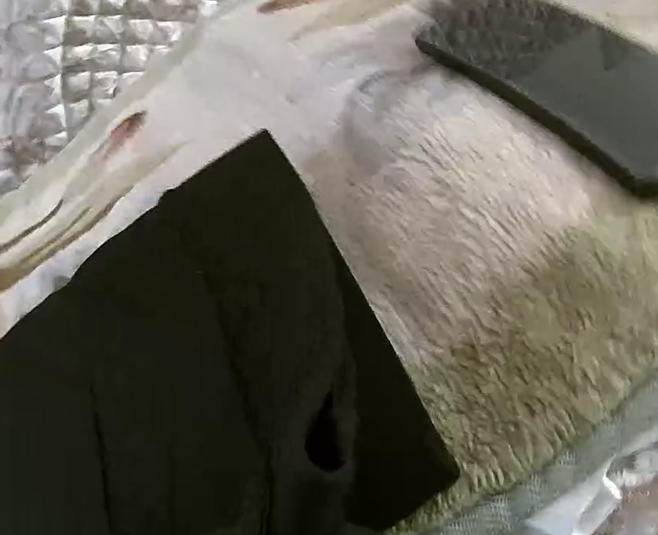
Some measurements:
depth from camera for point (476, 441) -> It's about 12.7 centimeters away.
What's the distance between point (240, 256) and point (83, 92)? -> That's roughly 41.5 centimeters.
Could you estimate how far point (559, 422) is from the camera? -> About 11.8 centimeters.
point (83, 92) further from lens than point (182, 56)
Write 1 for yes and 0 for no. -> 1
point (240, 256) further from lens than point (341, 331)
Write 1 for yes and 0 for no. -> 1
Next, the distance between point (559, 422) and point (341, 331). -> Roughly 6.9 centimeters in a straight line.
